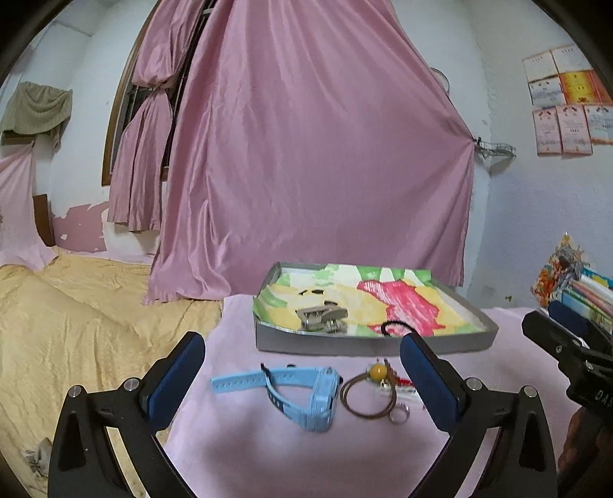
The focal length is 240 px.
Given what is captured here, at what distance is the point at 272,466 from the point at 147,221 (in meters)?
1.425

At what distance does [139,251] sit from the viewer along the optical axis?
4.137 ft

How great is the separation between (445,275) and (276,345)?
124.8 cm

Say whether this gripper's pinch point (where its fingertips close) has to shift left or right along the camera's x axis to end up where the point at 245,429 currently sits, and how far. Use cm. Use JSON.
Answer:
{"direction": "left", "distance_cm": 4.5}

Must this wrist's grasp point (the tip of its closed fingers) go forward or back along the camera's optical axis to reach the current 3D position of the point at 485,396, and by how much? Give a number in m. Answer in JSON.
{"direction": "back", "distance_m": 0.078}

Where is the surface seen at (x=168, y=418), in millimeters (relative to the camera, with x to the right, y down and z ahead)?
(-48, 54, 61)

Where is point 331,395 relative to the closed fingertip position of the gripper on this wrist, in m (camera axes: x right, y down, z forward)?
(0.022, 0.061, 0.026)

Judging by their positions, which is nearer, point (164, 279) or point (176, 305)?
point (176, 305)

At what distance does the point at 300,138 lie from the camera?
960 mm

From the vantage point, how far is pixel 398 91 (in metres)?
0.879

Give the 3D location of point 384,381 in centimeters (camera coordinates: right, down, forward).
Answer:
(8.0, 11.3, 20.4)

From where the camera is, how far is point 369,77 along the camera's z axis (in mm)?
867

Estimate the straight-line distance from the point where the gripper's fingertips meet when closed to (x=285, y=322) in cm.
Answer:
17.7

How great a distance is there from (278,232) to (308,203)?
18.7 centimetres

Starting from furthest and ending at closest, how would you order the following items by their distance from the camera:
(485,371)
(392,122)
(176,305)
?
(392,122)
(176,305)
(485,371)

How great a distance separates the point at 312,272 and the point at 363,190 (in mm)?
721

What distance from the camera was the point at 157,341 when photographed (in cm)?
58.7

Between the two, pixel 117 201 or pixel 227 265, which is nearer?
pixel 227 265

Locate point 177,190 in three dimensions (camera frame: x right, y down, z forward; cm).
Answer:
(-56.1, -34.4, 90.7)

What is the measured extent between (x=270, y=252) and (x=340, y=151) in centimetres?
56.5

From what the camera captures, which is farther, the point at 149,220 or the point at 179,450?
the point at 149,220

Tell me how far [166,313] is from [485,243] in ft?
5.684

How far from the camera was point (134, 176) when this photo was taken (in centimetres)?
105.8

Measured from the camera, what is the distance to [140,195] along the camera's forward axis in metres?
1.083

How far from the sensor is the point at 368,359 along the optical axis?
251 millimetres

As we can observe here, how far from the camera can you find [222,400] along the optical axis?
174 mm

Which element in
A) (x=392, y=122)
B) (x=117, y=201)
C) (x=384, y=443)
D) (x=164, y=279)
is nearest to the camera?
(x=384, y=443)
